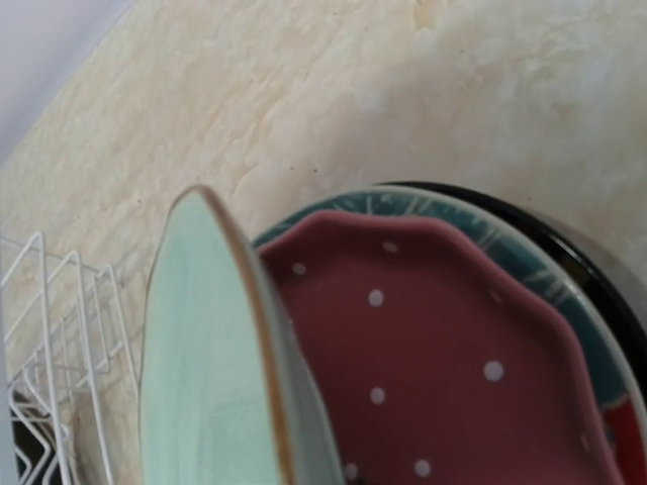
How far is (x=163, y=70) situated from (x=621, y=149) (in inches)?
13.39

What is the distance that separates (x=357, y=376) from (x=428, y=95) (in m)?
0.131

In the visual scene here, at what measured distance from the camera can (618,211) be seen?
0.169 meters

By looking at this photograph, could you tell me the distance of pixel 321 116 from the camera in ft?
0.891

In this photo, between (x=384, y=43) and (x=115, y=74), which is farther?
(x=115, y=74)

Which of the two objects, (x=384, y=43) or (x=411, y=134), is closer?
(x=411, y=134)

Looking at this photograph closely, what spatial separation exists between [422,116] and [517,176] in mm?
56

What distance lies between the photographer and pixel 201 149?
336 millimetres

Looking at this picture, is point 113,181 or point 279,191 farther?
point 113,181

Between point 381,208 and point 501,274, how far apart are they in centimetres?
5.7

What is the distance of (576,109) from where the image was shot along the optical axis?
18.5 cm

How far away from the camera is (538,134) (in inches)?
7.64

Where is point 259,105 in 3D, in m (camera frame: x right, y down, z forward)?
(-0.036, -0.083, 0.307)

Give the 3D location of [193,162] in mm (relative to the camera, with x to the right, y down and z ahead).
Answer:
(-84, -54, 339)

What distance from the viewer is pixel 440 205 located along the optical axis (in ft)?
0.573

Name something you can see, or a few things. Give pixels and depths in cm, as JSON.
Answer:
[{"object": "dark plate", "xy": [596, 277], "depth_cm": 14.5}, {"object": "pink dotted plate", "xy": [444, 365], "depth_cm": 16.3}, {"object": "teal-rimmed plate", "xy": [511, 250], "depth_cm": 15.5}]

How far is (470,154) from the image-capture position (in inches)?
8.34

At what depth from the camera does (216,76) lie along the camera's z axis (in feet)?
1.121
